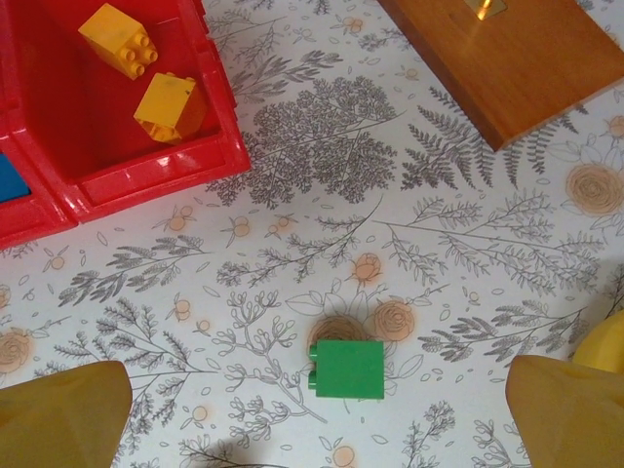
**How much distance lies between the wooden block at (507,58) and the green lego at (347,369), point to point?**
25.3 cm

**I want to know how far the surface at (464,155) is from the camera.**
28.3 cm

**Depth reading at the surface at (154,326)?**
25.7 cm

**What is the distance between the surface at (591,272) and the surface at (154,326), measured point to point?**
29.9 cm

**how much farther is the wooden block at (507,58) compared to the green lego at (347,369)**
6.8 cm

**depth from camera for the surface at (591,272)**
25.6 cm

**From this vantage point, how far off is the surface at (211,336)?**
25.4 cm

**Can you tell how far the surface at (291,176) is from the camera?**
28.3 cm

